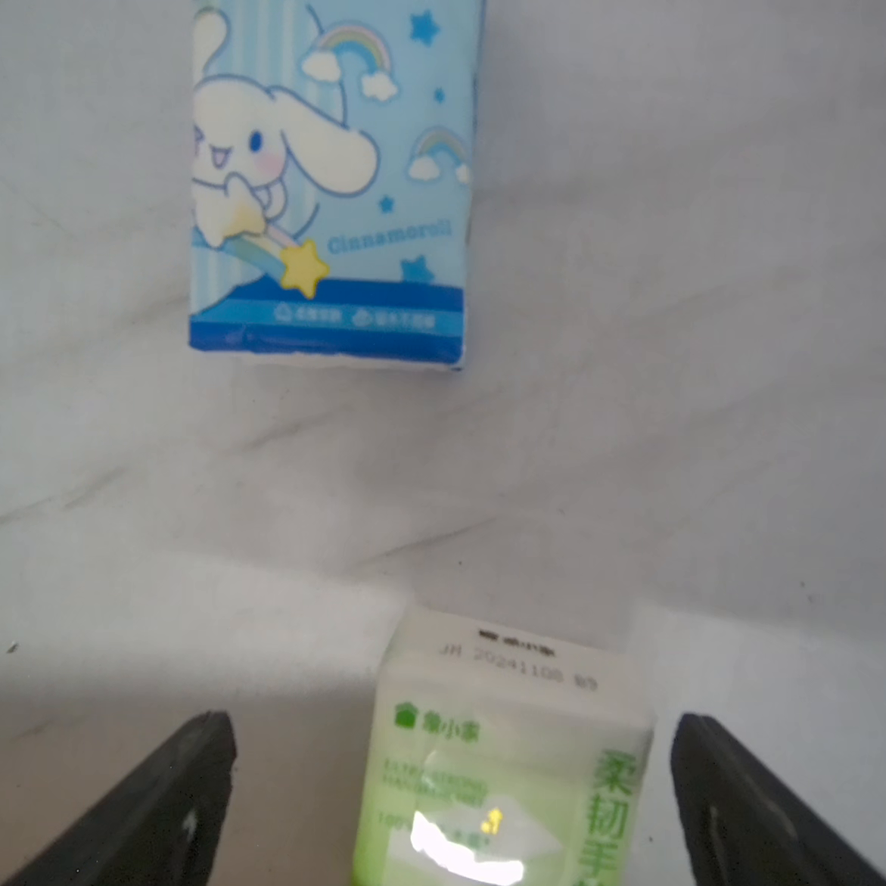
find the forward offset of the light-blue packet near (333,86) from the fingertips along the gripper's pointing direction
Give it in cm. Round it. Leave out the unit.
4
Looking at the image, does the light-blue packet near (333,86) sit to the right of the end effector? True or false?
False
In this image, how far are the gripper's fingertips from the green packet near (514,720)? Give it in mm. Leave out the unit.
11
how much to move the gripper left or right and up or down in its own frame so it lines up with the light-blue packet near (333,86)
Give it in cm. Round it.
2 left / 10 up
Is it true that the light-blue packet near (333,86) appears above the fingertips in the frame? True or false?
True
